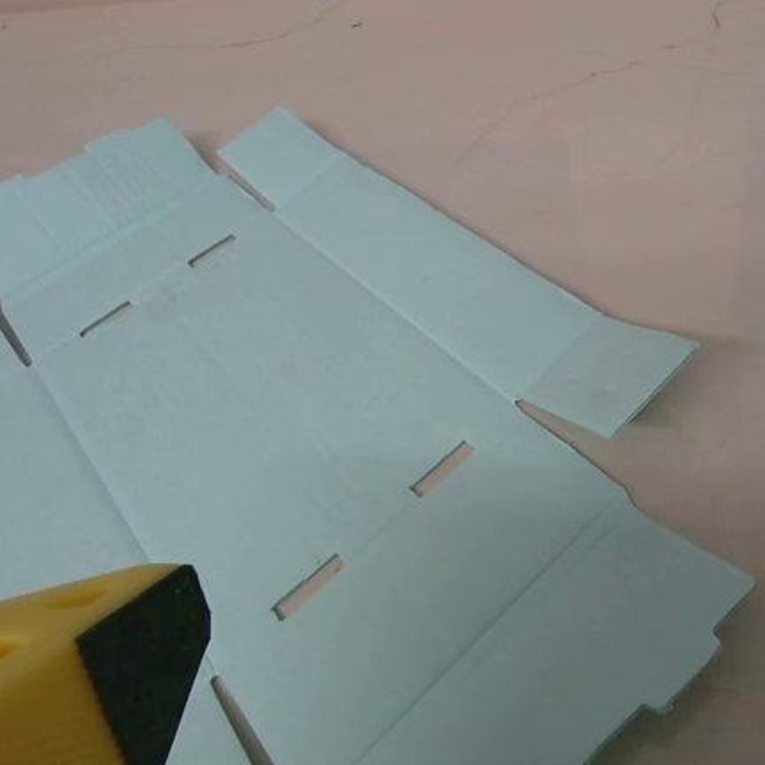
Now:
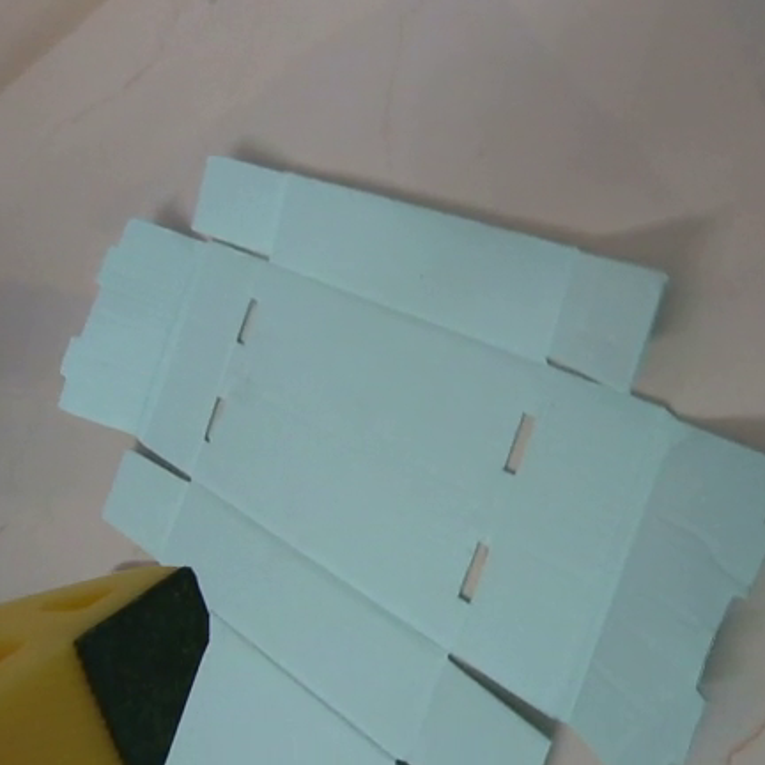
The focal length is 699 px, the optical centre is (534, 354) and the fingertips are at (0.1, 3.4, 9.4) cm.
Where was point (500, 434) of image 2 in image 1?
[424, 453]
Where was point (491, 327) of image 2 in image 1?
[473, 350]
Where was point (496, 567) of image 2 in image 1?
[339, 590]
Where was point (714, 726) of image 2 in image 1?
out of view
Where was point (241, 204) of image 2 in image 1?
[279, 155]
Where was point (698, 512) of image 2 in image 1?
[626, 606]
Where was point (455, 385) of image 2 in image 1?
[403, 388]
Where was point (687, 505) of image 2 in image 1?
[615, 595]
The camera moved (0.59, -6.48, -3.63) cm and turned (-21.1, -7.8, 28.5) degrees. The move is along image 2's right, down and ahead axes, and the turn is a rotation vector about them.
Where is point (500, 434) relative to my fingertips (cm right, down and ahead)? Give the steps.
In image 1: (424, 453)
Lens distortion: small
Without the rotation = (424, 453) rotated by (21.1, 7.8, -28.5) degrees = (514, 220)
Shift in y = 220 - 434 = -214 px
Pixels from centre = 220 - 354 = -134 px
Depth = (focal length * move down - pixels from centre * move ahead) / shift = (699 * (-6.48) - (-134) * (-3.63)) / (-214) = (-4529.52 - 486.42) / (-214) = -5015.94 / (-214) = 23.4 cm
Right of the camera = (x - centre x) * depth / focal length = (500 - 534) * 23.4 / 699 = -1.1 cm
Down from the camera = (y - centre y) * depth / focal length = (434 - 354) * 23.4 / 699 = 2.7 cm
Offset = (right, down, depth) - fingertips = (-1.1, 2.7, 23.4) - (0.1, 3.4, 9.4) = (-1.2, -0.7, 14.0) cm
Is that point where the fingertips would close? no
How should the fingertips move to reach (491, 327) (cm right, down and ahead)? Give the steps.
In image 1: (473, 350)
Lens distortion: small
Without the rotation = (473, 350) rotated by (21.1, 7.8, -28.5) degrees = (504, 100)
Shift in y = 100 - 327 = -227 px
Pixels from centre = 100 - 354 = -254 px
Depth = (focal length * move down - pixels from centre * move ahead) / shift = (699 * (-6.48) - (-254) * (-3.63)) / (-227) = (-4529.52 - 922.02) / (-227) = -5451.54 / (-227) = 24.0 cm
Right of the camera = (x - centre x) * depth / focal length = (491 - 534) * 24.0 / 699 = -1.5 cm
Down from the camera = (y - centre y) * depth / focal length = (327 - 354) * 24.0 / 699 = -0.9 cm
Offset = (right, down, depth) - fingertips = (-1.5, -0.9, 24.0) - (0.1, 3.4, 9.4) = (-1.6, -4.3, 14.6) cm
Is that point where the fingertips would close? no
